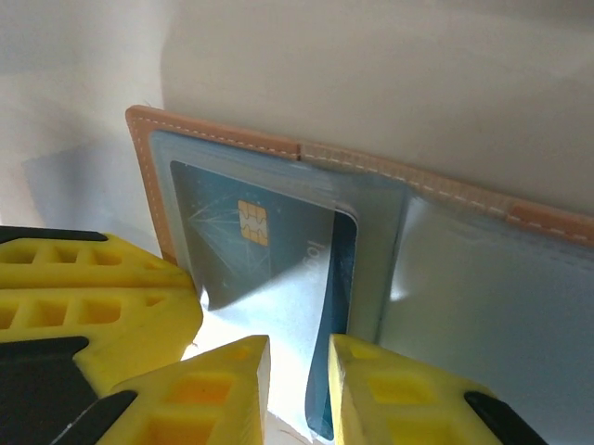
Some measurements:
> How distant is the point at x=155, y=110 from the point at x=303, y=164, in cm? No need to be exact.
I'd say 5 cm.
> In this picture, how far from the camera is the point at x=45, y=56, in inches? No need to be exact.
Approximately 5 in.
